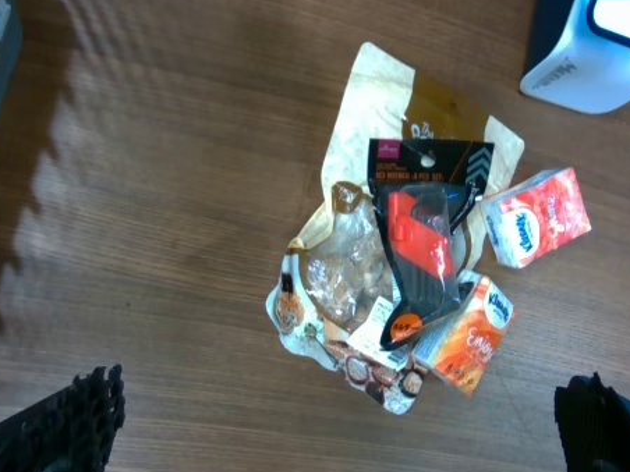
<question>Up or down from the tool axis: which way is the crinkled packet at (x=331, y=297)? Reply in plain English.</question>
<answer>To aim directly at the crinkled packet at (x=331, y=297), the end effector must shift, in its own frame, down.</answer>
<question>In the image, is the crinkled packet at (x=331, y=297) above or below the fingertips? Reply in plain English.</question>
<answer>The crinkled packet at (x=331, y=297) appears above the fingertips in the image.</answer>
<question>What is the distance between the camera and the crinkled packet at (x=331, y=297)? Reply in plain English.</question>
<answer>The crinkled packet at (x=331, y=297) appears at a camera distance of 29.1 centimeters.</answer>
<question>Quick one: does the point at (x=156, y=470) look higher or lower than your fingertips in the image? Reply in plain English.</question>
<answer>The point at (x=156, y=470) is lower in the image.</answer>
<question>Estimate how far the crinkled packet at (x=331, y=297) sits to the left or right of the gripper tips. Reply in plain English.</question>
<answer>Compared with the fingertips, the crinkled packet at (x=331, y=297) sits off to the side by 0.3 centimeters left.</answer>
